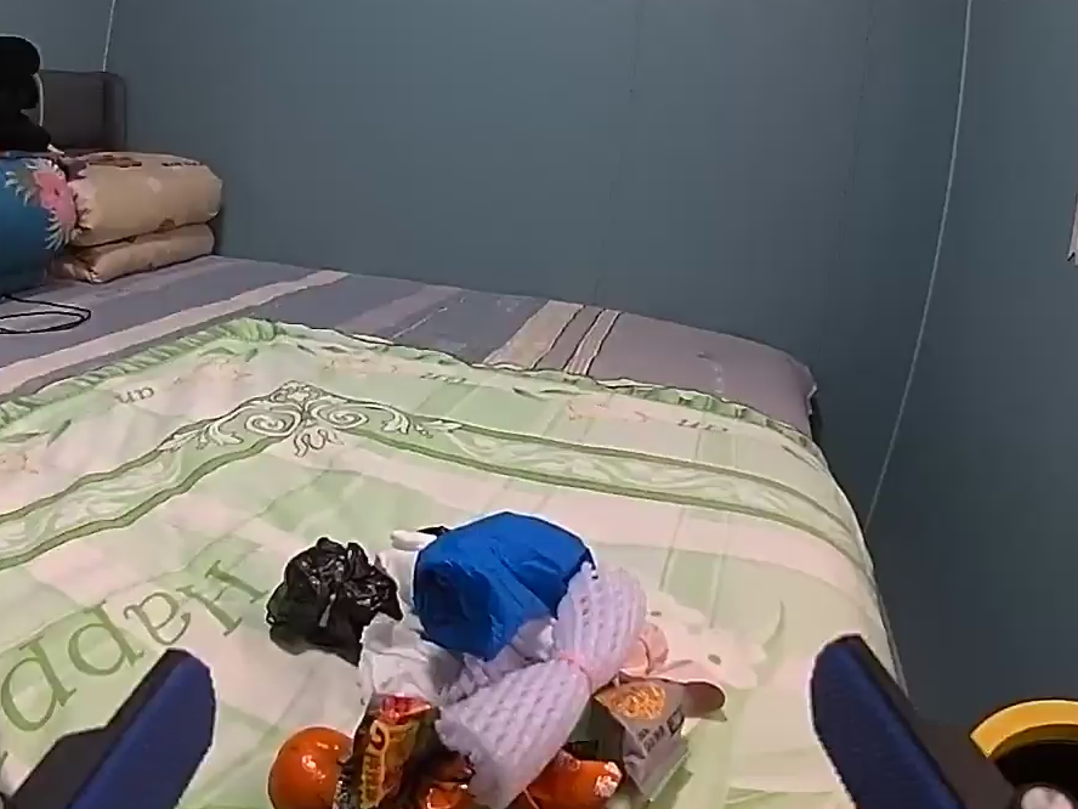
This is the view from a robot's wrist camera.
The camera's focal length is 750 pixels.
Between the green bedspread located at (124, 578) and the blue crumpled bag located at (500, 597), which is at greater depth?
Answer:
the green bedspread
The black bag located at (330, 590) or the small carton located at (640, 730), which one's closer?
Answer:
the small carton
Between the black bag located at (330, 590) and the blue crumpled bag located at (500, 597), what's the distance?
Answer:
approx. 0.131 meters
